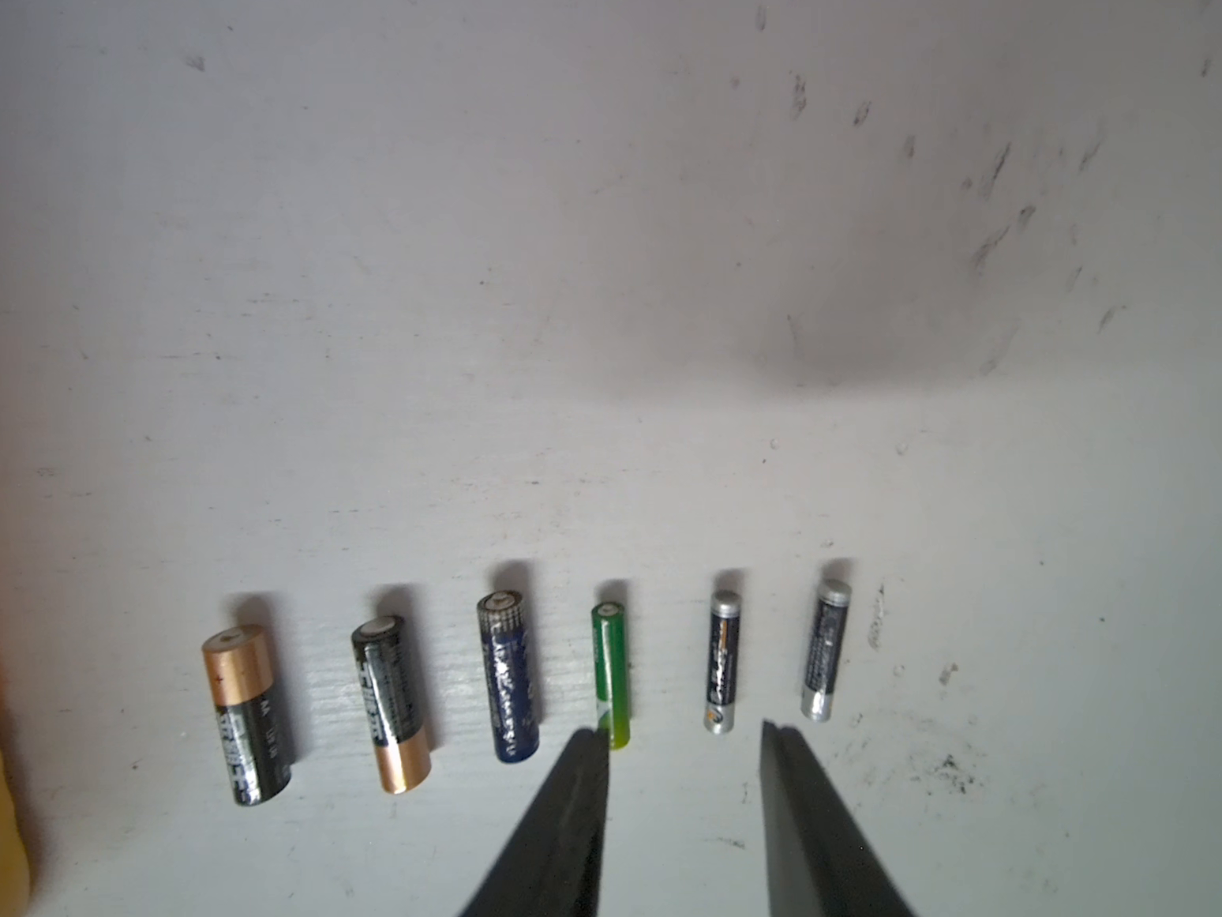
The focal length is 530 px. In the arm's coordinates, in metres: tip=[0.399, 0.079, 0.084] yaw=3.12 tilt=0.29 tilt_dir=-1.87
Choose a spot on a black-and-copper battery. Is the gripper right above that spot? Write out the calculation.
Black-and-copper battery: at (239, 659)
Where the gripper would land: (661, 581)
Gap right in the image ≈ -0.119 m
Gap up in the image ≈ -0.014 m
Image right, in the arm's axes = (cos(yaw), sin(yaw)) = (cos(3.12), sin(3.12)) = (-1.000, 0.022)
Image up, in the arm's axes = (-sin(yaw), cos(yaw)) = (-0.022, -1.000)
Move = gap right × image right + gap up × image up = -0.119 × (-1.000, 0.022) + (-0.014) × (-0.022, -1.000) = (0.119, 0.011) m
Target = tip + move = (0.399, 0.079) + (0.119, 0.011) = (0.518, 0.090) m
Length of the move = √(0.119² + 0.011²) = 0.120 m
Lined up (within 0.02 m)? 0.120 ≥ 0.02, so no
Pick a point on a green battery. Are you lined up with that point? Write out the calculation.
Green battery: at (608, 616)
Where the gripper would land: (661, 581)
Gap right in the image ≈ -0.017 m
Gap up in the image ≈ -0.006 m
Image right, in the arm's axes = (cos(yaw), sin(yaw)) = (cos(3.12), sin(3.12)) = (-1.000, 0.022)
Image up, in the arm's axes = (-sin(yaw), cos(yaw)) = (-0.022, -1.000)
Move = gap right × image right + gap up × image up = -0.017 × (-1.000, 0.022) + (-0.006) × (-0.022, -1.000) = (0.017, 0.006) m
Target = tip + move = (0.399, 0.079) + (0.017, 0.006) = (0.416, 0.085) m
Length of the move = √(0.017² + 0.006²) = 0.018 m
Lined up (within 0.02 m)? 0.018 < 0.02, so yes
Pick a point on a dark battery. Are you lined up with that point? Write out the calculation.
Dark battery: at (502, 629)
Where the gripper would land: (661, 581)
Gap right in the image ≈ -0.046 m
Gap up in the image ≈ -0.007 m
Image right, in the arm's axes = (cos(yaw), sin(yaw)) = (cos(3.12), sin(3.12)) = (-1.000, 0.022)
Image up, in the arm's axes = (-sin(yaw), cos(yaw)) = (-0.022, -1.000)
Move = gap right × image right + gap up × image up = -0.046 × (-1.000, 0.022) + (-0.007) × (-0.022, -1.000) = (0.046, 0.006) m
Target = tip + move = (0.399, 0.079) + (0.046, 0.006) = (0.445, 0.085) m
Length of the move = √(0.046² + 0.006²) = 0.046 m
Lined up (within 0.02 m)? 0.046 ≥ 0.02, so no
